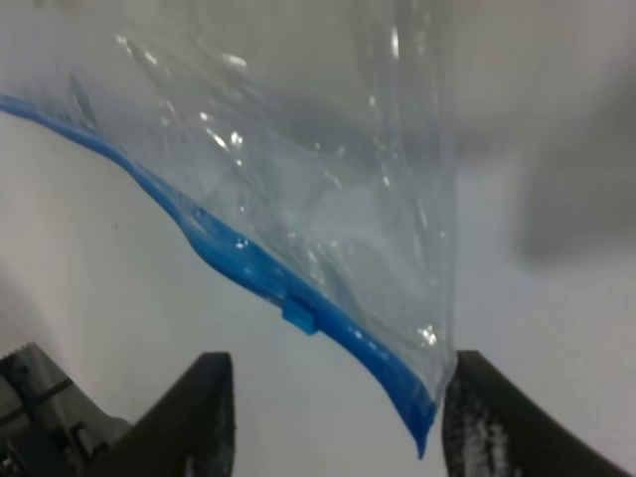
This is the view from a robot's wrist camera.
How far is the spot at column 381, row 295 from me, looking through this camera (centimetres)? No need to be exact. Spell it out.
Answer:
Nineteen centimetres.
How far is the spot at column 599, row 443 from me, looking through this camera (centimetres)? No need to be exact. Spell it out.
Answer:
Fifteen centimetres.
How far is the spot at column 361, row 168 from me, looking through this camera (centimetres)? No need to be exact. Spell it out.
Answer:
Seventeen centimetres.
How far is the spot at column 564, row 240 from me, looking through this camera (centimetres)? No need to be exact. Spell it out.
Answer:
Thirteen centimetres.
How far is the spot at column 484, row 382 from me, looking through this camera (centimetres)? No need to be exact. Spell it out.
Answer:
Ten centimetres.
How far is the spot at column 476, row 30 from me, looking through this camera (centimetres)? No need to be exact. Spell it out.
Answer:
Thirteen centimetres.
